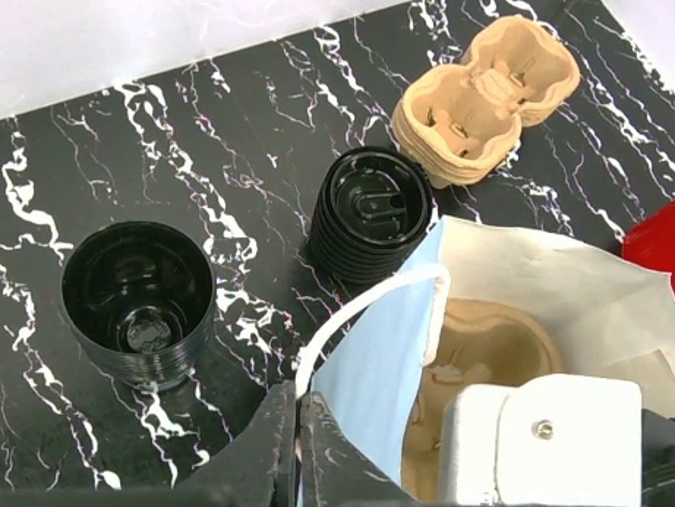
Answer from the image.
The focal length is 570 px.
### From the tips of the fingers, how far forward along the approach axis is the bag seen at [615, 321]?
0.100 metres in the pointing direction.

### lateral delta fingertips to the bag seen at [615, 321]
0.149 metres right, approximately.

